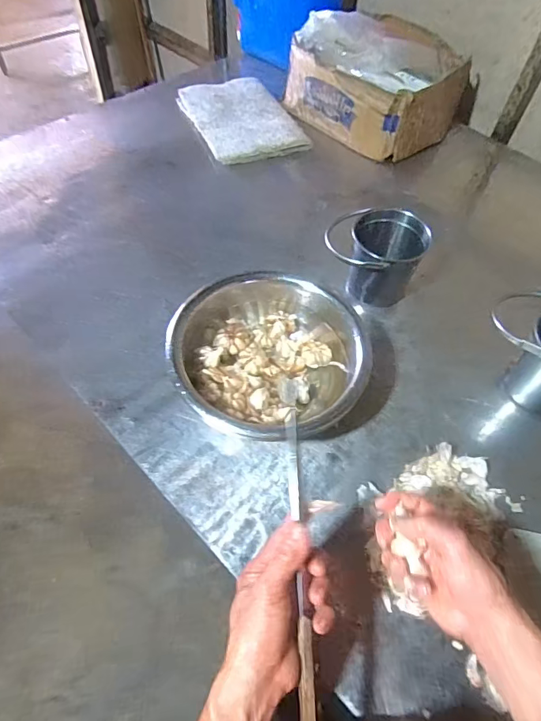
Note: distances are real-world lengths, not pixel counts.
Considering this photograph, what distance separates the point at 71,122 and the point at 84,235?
0.460 metres

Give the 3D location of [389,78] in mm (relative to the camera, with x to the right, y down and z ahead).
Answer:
(284, -677, 1050)

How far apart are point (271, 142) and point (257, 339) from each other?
59.9 centimetres

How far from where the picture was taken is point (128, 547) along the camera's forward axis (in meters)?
1.271

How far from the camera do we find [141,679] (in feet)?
3.757

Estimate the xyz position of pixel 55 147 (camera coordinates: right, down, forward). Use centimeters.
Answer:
(-52.5, -51.9, 106.6)

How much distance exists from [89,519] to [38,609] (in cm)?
24.6

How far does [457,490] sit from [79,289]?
2.349ft

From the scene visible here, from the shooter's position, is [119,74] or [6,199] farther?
[119,74]

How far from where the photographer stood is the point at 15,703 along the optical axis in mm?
1066

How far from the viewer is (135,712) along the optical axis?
110.4 centimetres

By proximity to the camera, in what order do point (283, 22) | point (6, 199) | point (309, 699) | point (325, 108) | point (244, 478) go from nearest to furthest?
point (309, 699)
point (244, 478)
point (6, 199)
point (325, 108)
point (283, 22)

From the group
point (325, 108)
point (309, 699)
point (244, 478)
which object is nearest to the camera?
point (309, 699)

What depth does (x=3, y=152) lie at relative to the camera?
102.0 cm

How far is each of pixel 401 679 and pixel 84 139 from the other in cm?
126.8

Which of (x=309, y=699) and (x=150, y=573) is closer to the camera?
(x=309, y=699)

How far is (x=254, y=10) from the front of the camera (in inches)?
48.92

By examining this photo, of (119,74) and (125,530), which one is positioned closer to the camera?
(125,530)

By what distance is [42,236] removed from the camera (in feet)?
2.924

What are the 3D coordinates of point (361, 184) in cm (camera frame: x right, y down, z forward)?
(23.4, -45.1, 112.1)

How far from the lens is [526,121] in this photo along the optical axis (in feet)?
3.794

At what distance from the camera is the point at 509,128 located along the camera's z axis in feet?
3.859

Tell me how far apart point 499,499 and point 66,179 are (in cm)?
106.7
